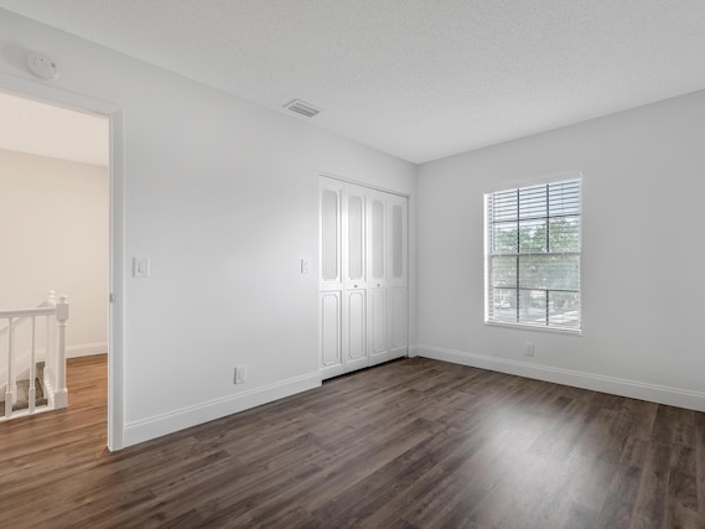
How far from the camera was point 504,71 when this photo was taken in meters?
2.67

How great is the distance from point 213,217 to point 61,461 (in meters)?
1.90

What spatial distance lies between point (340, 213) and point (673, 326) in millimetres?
3304

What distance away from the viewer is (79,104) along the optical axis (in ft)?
7.42

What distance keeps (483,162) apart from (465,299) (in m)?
1.70

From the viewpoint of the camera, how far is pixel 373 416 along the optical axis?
9.56ft

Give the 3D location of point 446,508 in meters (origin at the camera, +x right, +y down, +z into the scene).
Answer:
(0.48, 1.24, 1.79)

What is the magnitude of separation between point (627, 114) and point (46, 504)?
203 inches

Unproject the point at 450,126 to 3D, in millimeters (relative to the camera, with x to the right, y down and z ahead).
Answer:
(1028, -1443, 3719)

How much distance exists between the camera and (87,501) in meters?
1.83

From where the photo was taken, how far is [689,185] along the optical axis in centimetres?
305

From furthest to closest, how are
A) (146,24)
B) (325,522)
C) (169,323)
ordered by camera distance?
(169,323) > (146,24) > (325,522)

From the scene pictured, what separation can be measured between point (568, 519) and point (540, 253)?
2.80 meters

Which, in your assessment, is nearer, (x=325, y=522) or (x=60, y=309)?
(x=325, y=522)

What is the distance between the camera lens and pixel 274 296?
3.30 metres

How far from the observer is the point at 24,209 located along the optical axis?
184 inches

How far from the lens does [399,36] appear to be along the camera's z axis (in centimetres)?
229

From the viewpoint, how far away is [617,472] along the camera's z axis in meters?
2.10

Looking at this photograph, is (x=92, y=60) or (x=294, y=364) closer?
(x=92, y=60)

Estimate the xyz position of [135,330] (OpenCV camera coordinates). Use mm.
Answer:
(-1518, 461, 2469)

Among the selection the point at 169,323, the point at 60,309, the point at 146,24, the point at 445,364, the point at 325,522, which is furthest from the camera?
the point at 445,364

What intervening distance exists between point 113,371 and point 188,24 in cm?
229

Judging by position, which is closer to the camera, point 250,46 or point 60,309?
point 250,46
